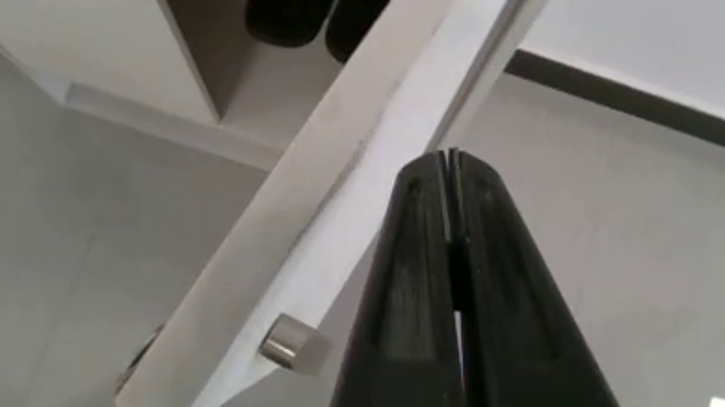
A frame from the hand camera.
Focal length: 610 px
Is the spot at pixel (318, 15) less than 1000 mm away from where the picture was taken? Yes.
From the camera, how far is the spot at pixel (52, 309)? 914 mm.
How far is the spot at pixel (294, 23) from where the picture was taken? 597 mm.
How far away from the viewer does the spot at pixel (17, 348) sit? 906 mm.
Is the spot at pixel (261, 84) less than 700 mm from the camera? No.
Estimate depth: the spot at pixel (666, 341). 918 mm.
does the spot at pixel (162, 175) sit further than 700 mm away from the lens Yes.
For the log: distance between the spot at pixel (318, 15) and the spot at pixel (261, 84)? 258 mm.
